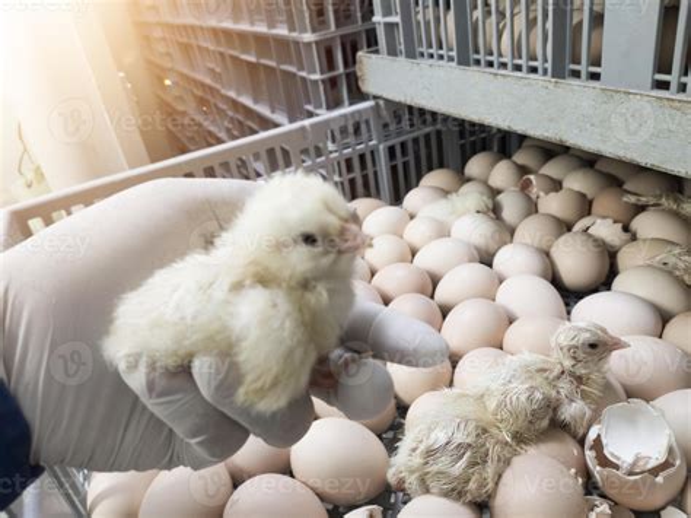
The cracked eggshell near (x=634, y=457) is further than the yellow fluffy chick near (x=252, y=294) by how much? Roughly is fine.

The cracked eggshell near (x=634, y=457) is 4 inches farther back.

Let me know the depth of the surface at (x=222, y=305). Roughly is fine.

10 inches, roughly.

How far apart, point to point, are the cracked eggshell near (x=634, y=457) and the yellow fluffy chick near (x=252, y=294)? Roughly is fine.

Roughly 8 inches.

Camera-to-surface at (x=204, y=334) range? Roughly is fine.

It's 10 inches away.

What is the depth value of the surface at (x=77, y=285)? Roughly is fine.

11 inches from the camera.

